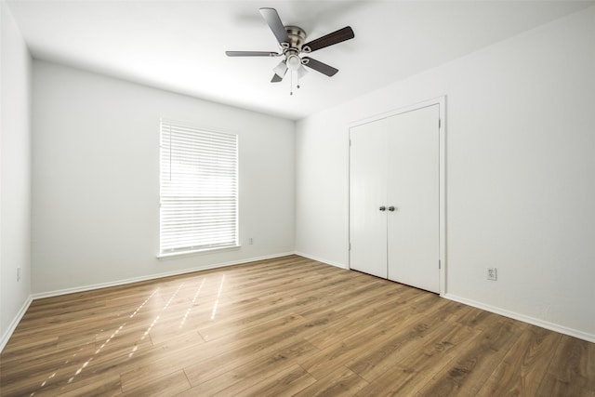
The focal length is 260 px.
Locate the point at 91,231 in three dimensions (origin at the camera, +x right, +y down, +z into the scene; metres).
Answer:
(-2.47, 0.40, 3.07)

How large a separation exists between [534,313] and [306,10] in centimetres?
325

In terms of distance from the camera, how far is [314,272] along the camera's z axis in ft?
12.5

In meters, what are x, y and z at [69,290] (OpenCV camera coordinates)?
(-2.63, 1.06, 2.95)

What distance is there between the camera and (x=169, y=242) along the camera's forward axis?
3.64 metres

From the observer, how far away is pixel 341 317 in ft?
7.77

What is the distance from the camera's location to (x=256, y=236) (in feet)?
14.8

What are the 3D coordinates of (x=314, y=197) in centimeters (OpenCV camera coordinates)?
(31, -2, 464)

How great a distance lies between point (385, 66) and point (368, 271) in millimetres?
2680

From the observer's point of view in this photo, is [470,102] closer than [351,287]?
Yes

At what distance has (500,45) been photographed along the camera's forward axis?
2.46m

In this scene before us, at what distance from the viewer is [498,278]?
248cm

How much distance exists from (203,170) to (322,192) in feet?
6.54

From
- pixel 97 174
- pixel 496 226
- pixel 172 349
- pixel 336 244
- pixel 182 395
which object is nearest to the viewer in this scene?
pixel 182 395

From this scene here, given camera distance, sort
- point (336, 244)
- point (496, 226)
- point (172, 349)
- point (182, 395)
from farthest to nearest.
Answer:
point (336, 244) > point (496, 226) > point (172, 349) > point (182, 395)

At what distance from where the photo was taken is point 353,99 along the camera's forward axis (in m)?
3.88

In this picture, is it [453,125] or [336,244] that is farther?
[336,244]

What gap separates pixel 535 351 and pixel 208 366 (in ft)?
7.57

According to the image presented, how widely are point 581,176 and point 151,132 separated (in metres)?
4.57

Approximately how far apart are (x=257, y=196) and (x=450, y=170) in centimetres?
296

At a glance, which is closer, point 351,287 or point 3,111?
point 3,111

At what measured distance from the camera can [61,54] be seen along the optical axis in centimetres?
270

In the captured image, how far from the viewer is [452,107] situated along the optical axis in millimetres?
2811
